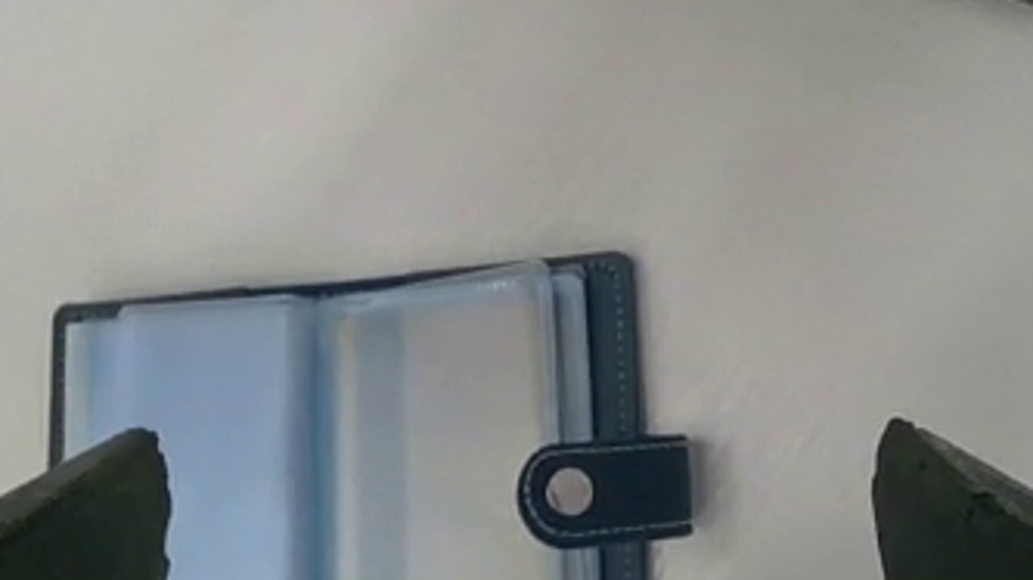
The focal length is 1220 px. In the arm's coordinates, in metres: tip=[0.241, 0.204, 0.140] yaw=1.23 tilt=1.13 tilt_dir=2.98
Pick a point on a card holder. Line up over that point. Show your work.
Card holder: at (380, 550)
Where the gripper would land: (727, 506)
Offset right in the image ~ -0.080 m
Offset up in the image ~ -0.009 m
Image right, in the arm's axes = (cos(yaw), sin(yaw)) = (cos(1.23), sin(1.23)) = (0.334, 0.942)
Image up, in the arm's axes = (-sin(yaw), cos(yaw)) = (-0.942, 0.334)
Move = offset right * image right + offset up * image up = -0.080 * (0.334, 0.942) + (-0.009) * (-0.942, 0.334) = (-0.018, -0.078) m
Goal = tip + move = (0.241, 0.204) + (-0.018, -0.078) = (0.223, 0.126) m
Distance to move = sqrt((-0.018)**2 + (-0.078)**2) = 0.080 m
Lined up before the move (within 0.02 m)? 0.080 >= 0.02, so no
